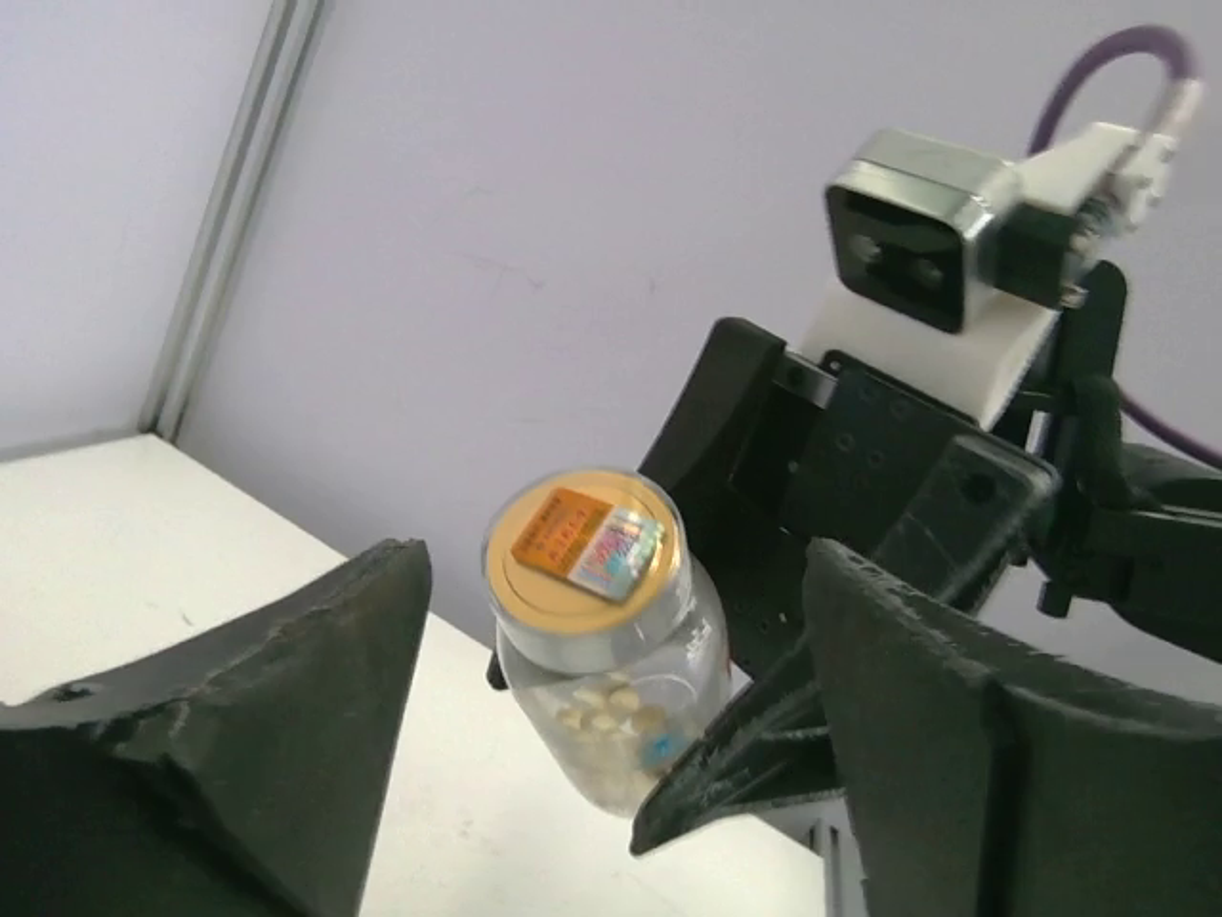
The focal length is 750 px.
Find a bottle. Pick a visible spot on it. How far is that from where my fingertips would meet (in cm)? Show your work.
Where the fingertips would meet: at (612, 557), depth ≈ 14.9 cm
Bottle: at (613, 648), depth ≈ 13.4 cm
Ahead = object depth − fingertip depth = 13.4 − 14.9 = -1.5 cm
Right of the fingertips ≈ 0.0 cm
Down from the fingertips ≈ 1.5 cm
Straight-line distance = √(ahead² + right² + down²) = √((-1.5)² + 0.0² + 1.5²) = 2.1 cm
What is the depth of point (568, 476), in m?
0.151
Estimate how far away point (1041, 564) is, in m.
0.256
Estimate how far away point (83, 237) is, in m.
0.562
